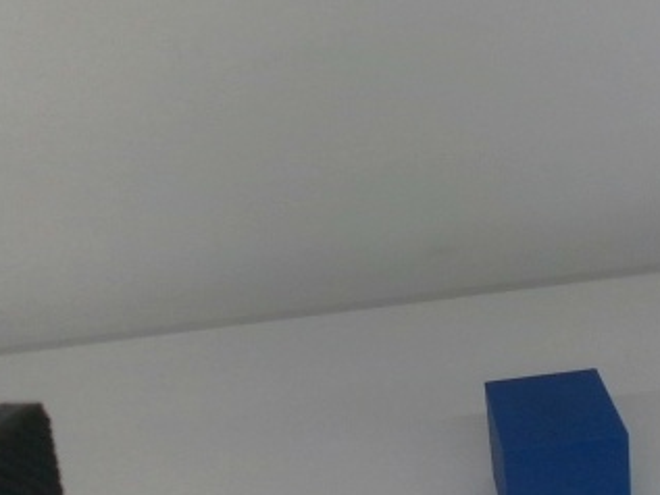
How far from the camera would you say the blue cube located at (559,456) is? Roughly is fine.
37 centimetres
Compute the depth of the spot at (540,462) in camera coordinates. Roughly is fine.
37 centimetres
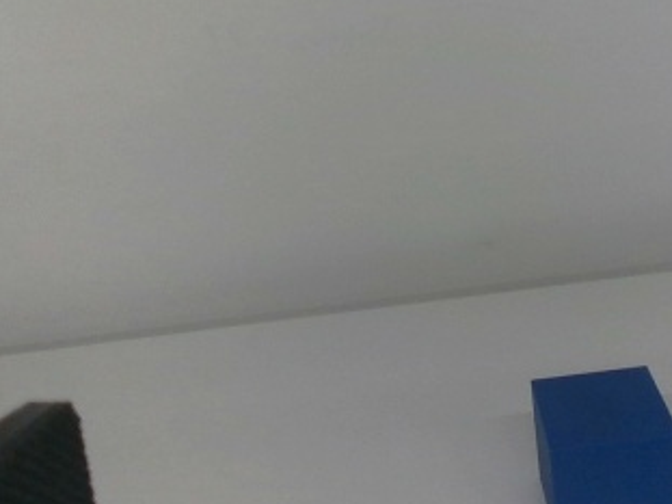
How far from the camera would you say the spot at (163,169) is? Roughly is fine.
62 centimetres
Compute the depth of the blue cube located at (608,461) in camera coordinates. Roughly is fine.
36 centimetres
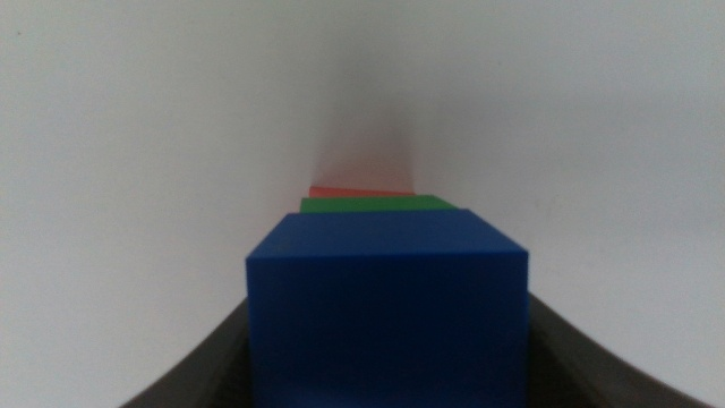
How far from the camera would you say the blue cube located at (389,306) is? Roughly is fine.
10 centimetres
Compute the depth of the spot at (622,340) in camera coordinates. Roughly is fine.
26 centimetres
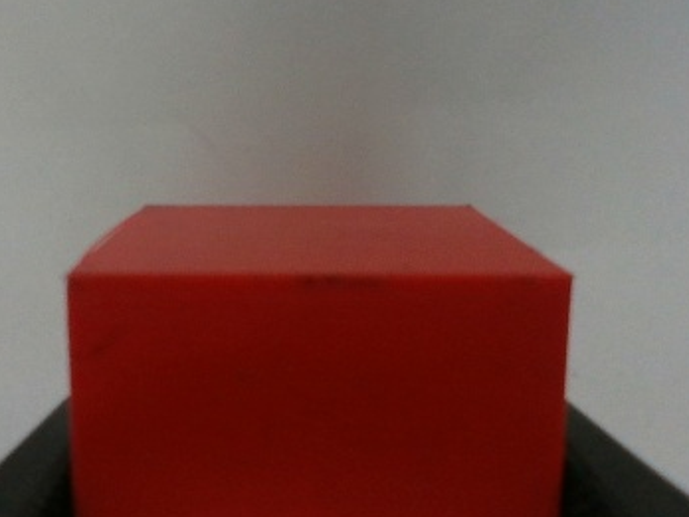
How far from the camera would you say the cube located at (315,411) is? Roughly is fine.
9 centimetres
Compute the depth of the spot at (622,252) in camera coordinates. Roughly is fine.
18 centimetres
